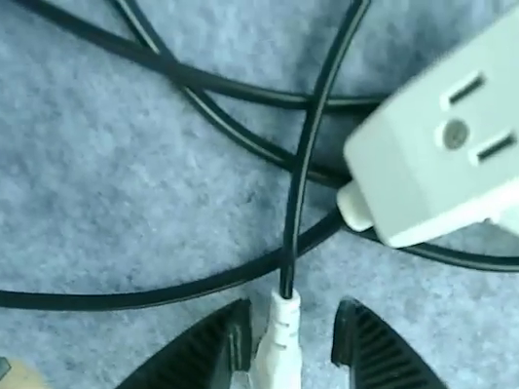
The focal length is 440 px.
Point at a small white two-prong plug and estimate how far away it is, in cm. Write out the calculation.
Position in the image: (280, 366)
Endpoints: (253, 359), (302, 357)
Apparent size = √((302 - 253)² + (359 - 357)²) = 49 px
True size ≈ 1.4 cm
Depth = focal length × true size / apparent size = 440 × 1.4 / 49 = 12.6 cm
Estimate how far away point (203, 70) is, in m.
0.103
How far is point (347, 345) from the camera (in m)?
0.109
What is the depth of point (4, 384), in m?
0.155
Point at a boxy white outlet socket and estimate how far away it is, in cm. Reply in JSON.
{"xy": [468, 146], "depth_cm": 8.1}
